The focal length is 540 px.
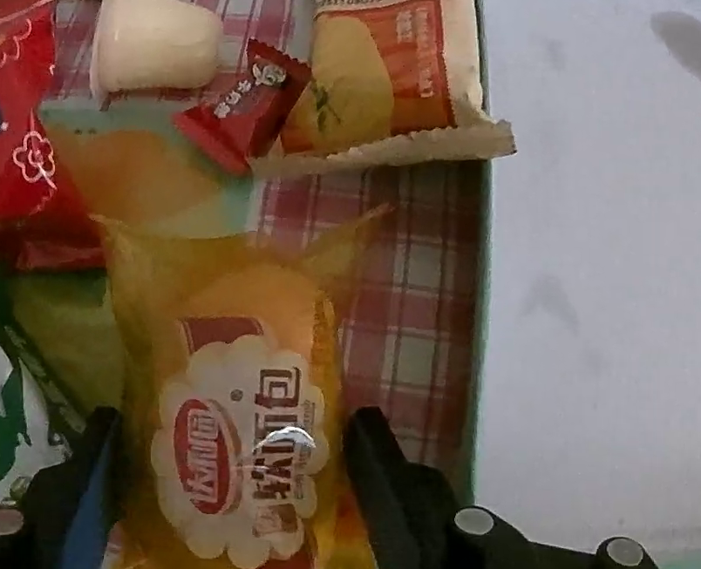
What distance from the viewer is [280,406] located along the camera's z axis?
0.298ft

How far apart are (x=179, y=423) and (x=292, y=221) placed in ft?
0.258

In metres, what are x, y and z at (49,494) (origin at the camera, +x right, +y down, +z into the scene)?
(-0.048, 0.035, 0.073)

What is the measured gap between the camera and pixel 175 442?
0.086 meters

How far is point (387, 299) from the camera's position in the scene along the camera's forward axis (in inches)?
5.78

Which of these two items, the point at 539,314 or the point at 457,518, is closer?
the point at 457,518

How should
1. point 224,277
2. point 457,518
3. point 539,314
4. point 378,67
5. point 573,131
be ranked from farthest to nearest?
point 573,131, point 539,314, point 378,67, point 224,277, point 457,518

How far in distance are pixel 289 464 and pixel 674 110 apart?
7.44 inches

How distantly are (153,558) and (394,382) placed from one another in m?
0.076

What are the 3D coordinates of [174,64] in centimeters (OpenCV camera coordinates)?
(-5.2, -6.9, 14.9)

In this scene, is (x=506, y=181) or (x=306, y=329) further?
(x=506, y=181)

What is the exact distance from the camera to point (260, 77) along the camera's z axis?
150mm

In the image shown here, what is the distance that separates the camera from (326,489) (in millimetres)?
93

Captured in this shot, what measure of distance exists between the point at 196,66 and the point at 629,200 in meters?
0.146

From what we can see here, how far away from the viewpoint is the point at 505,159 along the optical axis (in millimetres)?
160

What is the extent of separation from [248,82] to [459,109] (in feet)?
0.227

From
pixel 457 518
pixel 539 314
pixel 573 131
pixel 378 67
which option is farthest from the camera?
pixel 573 131

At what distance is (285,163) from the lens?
0.138 metres

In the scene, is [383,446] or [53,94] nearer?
[383,446]

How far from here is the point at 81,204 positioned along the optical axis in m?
0.132

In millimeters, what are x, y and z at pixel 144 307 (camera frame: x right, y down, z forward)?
(-39, 4, 98)

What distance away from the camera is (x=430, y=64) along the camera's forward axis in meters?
0.117
